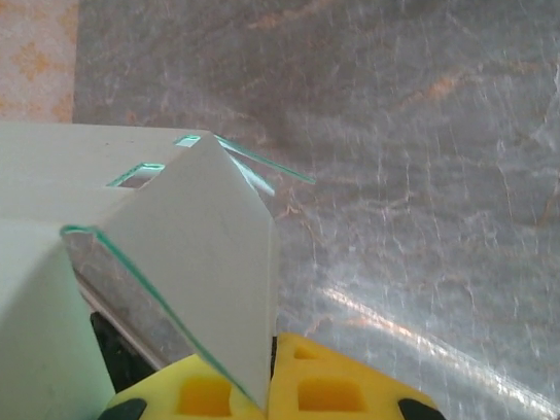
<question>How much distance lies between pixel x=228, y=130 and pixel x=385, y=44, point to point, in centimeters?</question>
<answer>16.9 centimeters</answer>
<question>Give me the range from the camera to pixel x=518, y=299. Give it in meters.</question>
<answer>0.242 meters</answer>
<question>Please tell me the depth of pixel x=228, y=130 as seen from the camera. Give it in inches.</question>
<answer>15.3 inches</answer>
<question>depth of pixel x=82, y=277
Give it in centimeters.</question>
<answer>62.8 centimeters</answer>
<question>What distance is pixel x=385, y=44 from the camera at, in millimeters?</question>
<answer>278 millimeters</answer>
